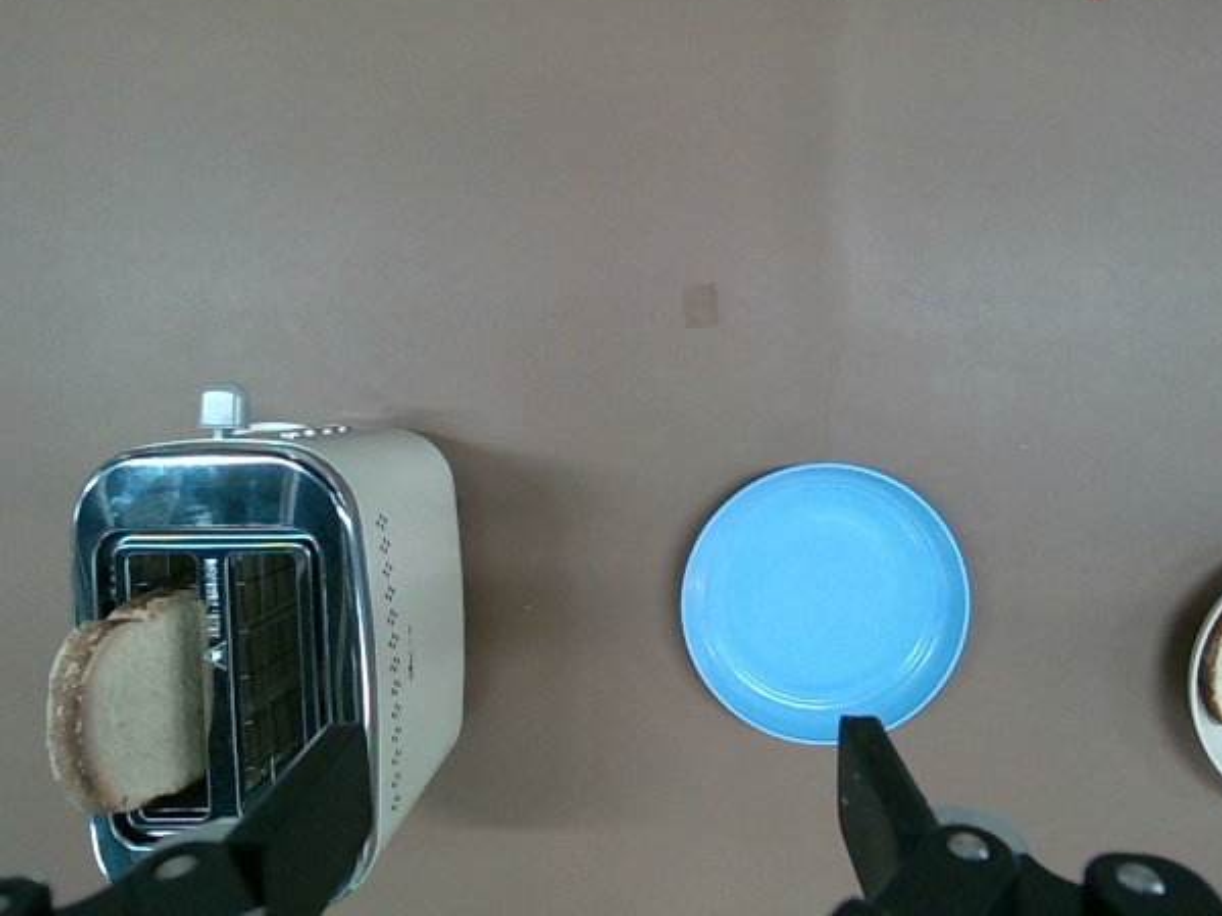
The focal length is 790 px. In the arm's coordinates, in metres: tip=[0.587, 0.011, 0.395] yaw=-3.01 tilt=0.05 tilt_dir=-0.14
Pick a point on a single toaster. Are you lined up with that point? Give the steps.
Single toaster: at (264, 643)
Spot straight below the gripper: (674, 478)
Error right in the image ≈ -0.225 m
Error up in the image ≈ -0.069 m
Image right, in the arm's axes = (cos(yaw), sin(yaw)) = (cos(-3.01), sin(-3.01)) = (-0.991, -0.131)
Image up, in the arm's axes = (-sin(yaw), cos(yaw)) = (0.131, -0.991)
Move = error right × image right + error up × image up = -0.225 × (-0.991, -0.131) + (-0.069) × (0.131, -0.991) = (0.214, 0.098) m
New position = tip + move = (0.587, 0.011) + (0.214, 0.098) = (0.801, 0.109) m
Length of the move = √(0.214² + 0.098²) = 0.235 m
Lined up (within 0.02 m)? 0.235 ≥ 0.02, so no
